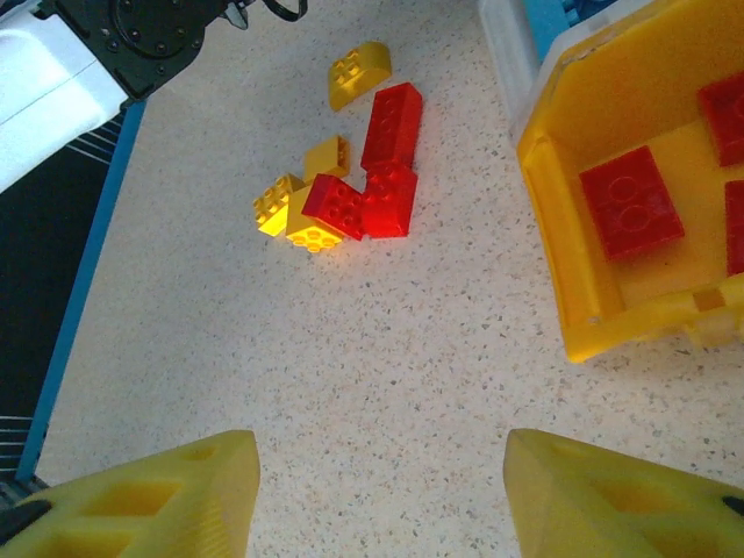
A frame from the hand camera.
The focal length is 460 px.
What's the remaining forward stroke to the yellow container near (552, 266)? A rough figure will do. 0.12 m
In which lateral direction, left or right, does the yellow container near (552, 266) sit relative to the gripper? right
